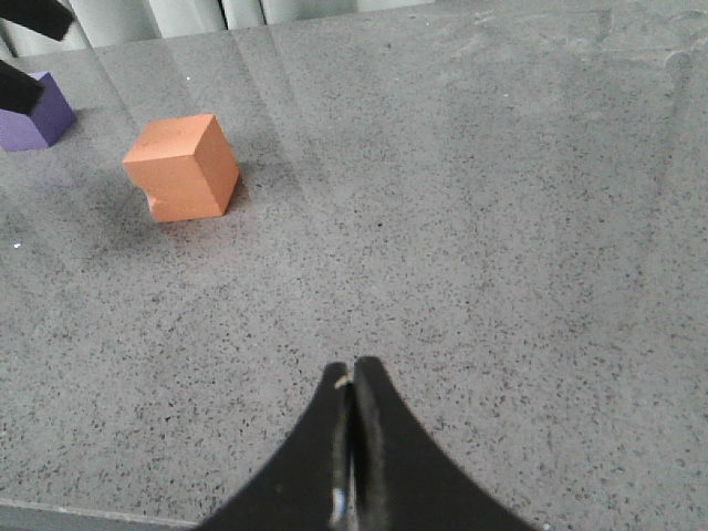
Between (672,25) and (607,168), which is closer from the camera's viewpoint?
(607,168)

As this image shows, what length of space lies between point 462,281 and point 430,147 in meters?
0.15

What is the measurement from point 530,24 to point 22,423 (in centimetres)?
57.6

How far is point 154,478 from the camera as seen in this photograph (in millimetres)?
288

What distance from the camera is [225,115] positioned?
1.874 ft

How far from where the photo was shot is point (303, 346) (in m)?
0.33

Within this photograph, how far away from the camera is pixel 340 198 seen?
43.1 cm

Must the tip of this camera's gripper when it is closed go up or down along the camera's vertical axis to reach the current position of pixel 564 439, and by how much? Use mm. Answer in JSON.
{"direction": "down", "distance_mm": 57}

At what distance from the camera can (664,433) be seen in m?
0.26

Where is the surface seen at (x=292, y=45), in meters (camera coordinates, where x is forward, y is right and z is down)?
(0.665, -0.070, -0.251)

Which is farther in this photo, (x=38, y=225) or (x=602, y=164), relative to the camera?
(x=38, y=225)

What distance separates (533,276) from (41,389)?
1.041 ft

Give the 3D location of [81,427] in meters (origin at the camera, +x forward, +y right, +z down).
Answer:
(0.321, -0.157, 0.102)

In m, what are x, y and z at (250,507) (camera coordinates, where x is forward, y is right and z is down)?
(0.065, -0.012, 0.030)

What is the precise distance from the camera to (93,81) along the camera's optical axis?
0.71 m

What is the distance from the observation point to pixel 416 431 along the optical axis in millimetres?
84

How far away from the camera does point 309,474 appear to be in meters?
0.07

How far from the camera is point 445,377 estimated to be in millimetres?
298

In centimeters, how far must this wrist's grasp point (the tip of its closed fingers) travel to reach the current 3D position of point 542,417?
18.7

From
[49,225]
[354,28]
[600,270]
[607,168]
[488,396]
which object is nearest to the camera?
[488,396]

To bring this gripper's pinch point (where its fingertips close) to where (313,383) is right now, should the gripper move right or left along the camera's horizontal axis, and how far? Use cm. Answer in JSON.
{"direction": "left", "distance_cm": 2.4}

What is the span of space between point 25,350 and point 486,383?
0.31 meters

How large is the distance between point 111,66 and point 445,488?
788 mm

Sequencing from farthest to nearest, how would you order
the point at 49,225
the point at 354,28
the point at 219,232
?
the point at 354,28 > the point at 49,225 > the point at 219,232

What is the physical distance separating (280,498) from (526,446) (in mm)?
225

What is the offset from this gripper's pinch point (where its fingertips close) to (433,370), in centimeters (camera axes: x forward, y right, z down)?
(18.6, 4.3, 3.3)
